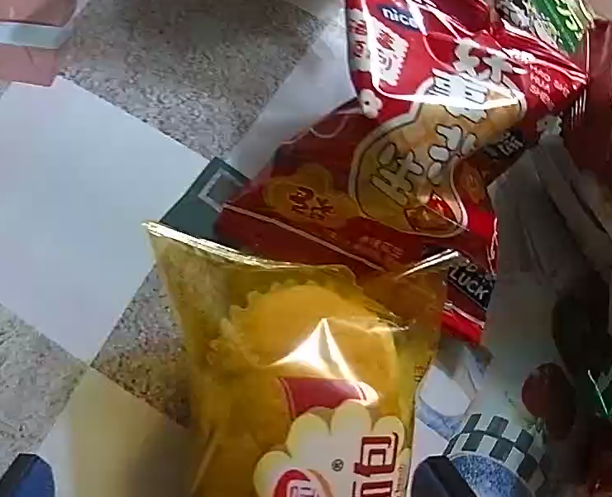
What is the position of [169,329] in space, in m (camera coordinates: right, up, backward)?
(-0.033, -0.020, -0.120)

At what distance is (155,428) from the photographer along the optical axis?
0.12 meters

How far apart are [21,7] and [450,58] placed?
0.12 meters

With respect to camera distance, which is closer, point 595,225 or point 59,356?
point 59,356

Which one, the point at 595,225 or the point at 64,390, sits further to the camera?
the point at 595,225

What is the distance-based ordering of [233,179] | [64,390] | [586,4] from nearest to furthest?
[64,390]
[233,179]
[586,4]

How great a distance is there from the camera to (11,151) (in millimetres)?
120

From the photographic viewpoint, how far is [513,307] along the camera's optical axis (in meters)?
0.14

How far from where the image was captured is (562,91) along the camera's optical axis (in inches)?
4.43

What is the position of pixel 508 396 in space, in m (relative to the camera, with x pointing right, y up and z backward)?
(0.061, -0.041, -0.138)

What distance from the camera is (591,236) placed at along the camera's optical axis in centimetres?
13.9

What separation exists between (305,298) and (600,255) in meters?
0.10

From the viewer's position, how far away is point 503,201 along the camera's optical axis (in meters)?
0.15

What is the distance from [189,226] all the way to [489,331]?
88 millimetres

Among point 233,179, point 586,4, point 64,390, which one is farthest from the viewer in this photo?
point 586,4

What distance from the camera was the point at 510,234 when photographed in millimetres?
148

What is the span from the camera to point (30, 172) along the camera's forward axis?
0.393 ft

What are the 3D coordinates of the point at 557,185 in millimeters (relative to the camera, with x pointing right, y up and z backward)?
(77, 21, -141)

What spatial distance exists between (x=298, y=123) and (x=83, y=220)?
0.06 metres

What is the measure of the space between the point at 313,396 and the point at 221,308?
2.5 centimetres

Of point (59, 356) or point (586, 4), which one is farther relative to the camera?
point (586, 4)

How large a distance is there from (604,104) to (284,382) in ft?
0.33

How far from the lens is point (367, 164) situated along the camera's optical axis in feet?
0.34
